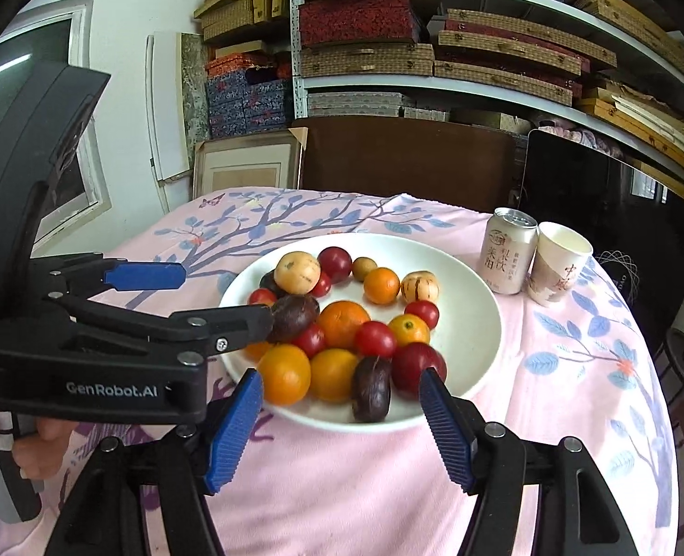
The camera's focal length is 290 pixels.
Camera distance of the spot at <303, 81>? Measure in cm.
100.2
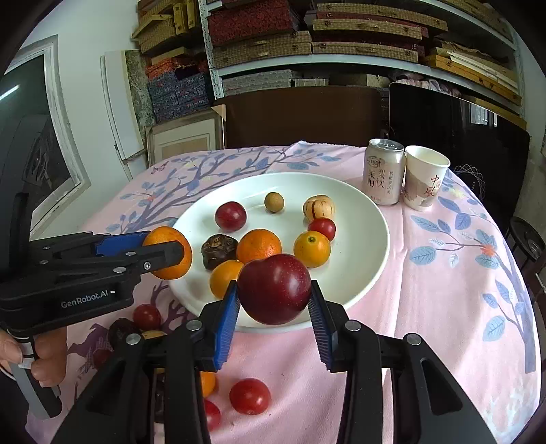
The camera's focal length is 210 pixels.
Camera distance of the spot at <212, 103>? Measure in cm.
107.5
